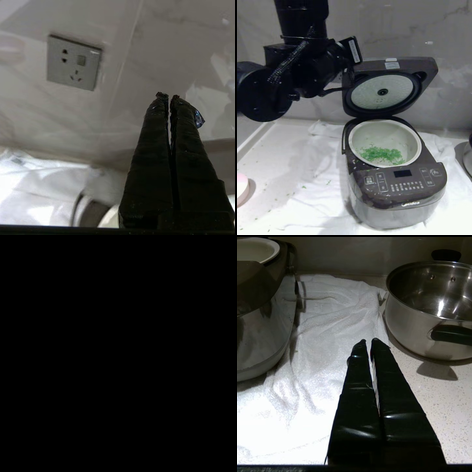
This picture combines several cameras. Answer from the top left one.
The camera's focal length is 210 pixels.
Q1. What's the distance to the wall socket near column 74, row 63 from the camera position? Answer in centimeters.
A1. The wall socket near column 74, row 63 sits about 39.3 centimeters away.

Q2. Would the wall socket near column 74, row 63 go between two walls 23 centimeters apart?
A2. yes

